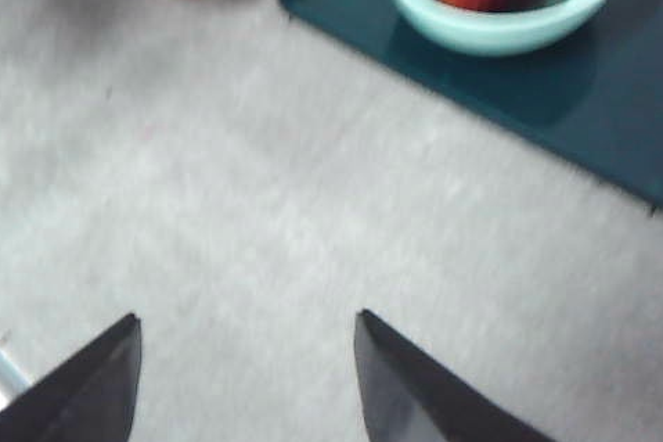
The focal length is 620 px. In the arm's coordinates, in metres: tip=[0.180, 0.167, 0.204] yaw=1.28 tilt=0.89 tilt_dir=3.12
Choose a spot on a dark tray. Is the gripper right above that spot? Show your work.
Dark tray: at (608, 117)
Where the gripper would land: (367, 432)
Error right in the image ≈ 0.127 m
Error up in the image ≈ 0.140 m
Image right, in the arm's axes = (cos(yaw), sin(yaw)) = (cos(1.28), sin(1.28)) = (0.287, 0.958)
Image up, in the arm's axes = (-sin(yaw), cos(yaw)) = (-0.958, 0.287)
Move = error right * image right + error up * image up = 0.127 * (0.287, 0.958) + 0.140 * (-0.958, 0.287) = (-0.098, 0.162) m
New position = tip + move = (0.180, 0.167) + (-0.098, 0.162) = (0.082, 0.329) m
Distance to move = sqrt((-0.098)^2 + 0.162^2) = 0.189 m
Lined up (within 0.02 m)? 0.189 >= 0.02, so no
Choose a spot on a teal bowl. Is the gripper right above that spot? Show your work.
Teal bowl: at (511, 21)
Where the gripper would land: (367, 432)
Error right in the image ≈ 0.085 m
Error up in the image ≈ 0.169 m
Image right, in the arm's axes = (cos(yaw), sin(yaw)) = (cos(1.28), sin(1.28)) = (0.287, 0.958)
Image up, in the arm's axes = (-sin(yaw), cos(yaw)) = (-0.958, 0.287)
Move = error right * image right + error up * image up = 0.085 * (0.287, 0.958) + 0.169 * (-0.958, 0.287) = (-0.138, 0.130) m
New position = tip + move = (0.180, 0.167) + (-0.138, 0.130) = (0.042, 0.297) m
Distance to move = sqrt((-0.138)^2 + 0.130^2) = 0.190 m
Lined up (within 0.02 m)? 0.190 >= 0.02, so no
